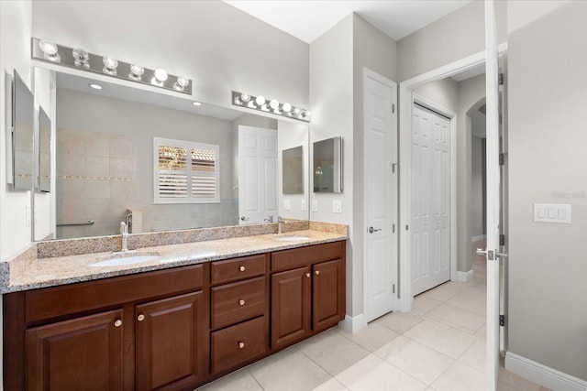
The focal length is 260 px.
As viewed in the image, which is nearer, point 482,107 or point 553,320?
point 553,320

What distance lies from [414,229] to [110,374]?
3062 mm

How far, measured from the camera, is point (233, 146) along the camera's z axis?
7.63ft

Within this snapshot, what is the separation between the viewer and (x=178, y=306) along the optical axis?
1505 millimetres

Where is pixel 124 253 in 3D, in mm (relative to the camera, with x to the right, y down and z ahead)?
(-1106, 378, 1699)

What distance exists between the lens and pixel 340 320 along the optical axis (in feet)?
7.97

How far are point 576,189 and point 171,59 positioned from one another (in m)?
2.88

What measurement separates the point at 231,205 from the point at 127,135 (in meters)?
0.94

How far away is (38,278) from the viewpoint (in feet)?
3.84

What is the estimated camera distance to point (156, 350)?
143 centimetres

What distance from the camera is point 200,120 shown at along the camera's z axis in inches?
84.7

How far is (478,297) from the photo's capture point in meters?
3.13

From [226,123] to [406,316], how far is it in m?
2.61

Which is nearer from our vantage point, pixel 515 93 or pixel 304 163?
pixel 515 93

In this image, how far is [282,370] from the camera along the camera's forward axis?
1833mm

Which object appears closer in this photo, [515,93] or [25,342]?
[25,342]

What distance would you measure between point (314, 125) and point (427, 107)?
1.63 metres

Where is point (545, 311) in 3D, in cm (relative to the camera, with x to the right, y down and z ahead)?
(163, 75, 168)

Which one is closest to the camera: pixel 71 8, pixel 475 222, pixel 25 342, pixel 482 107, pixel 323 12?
pixel 25 342

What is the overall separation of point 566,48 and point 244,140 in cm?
234

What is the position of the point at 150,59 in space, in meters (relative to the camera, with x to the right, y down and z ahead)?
(-1.05, -1.01, 1.91)

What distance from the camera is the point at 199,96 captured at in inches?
84.0

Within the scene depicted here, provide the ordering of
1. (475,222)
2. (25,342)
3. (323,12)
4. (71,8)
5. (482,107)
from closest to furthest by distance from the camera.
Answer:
1. (25,342)
2. (71,8)
3. (323,12)
4. (482,107)
5. (475,222)
